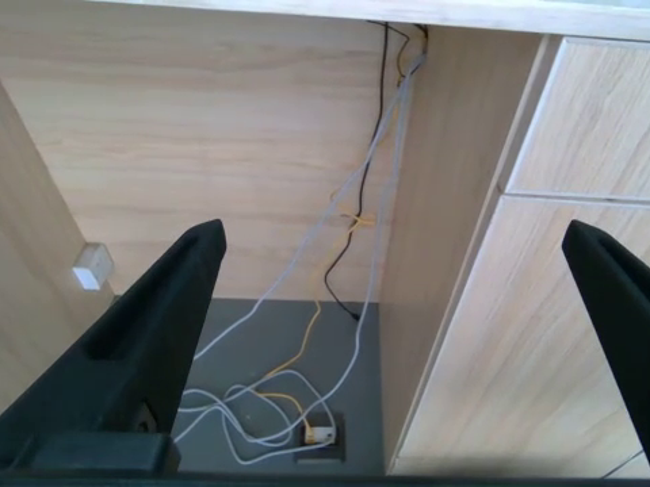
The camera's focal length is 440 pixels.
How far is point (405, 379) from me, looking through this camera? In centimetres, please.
74.4 cm from the camera.

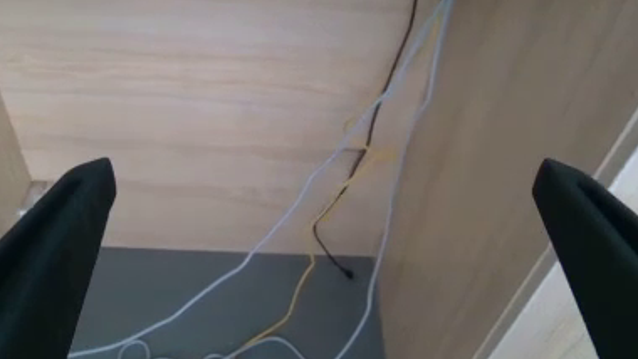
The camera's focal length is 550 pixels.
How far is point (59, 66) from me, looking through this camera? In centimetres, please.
90.4 cm from the camera.

